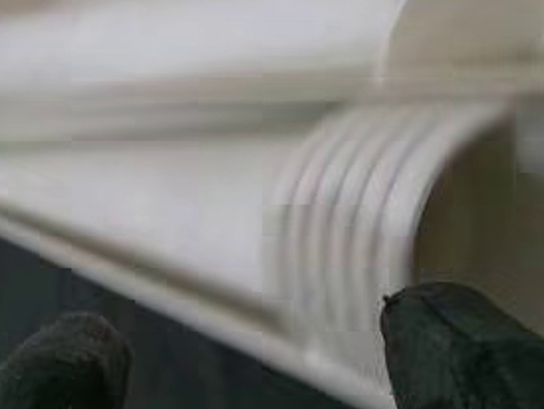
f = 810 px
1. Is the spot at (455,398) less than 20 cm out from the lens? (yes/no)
yes
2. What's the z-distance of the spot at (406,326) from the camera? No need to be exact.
around 9 cm
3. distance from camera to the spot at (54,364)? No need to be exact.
around 8 cm
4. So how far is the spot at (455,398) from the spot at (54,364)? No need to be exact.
around 4 cm
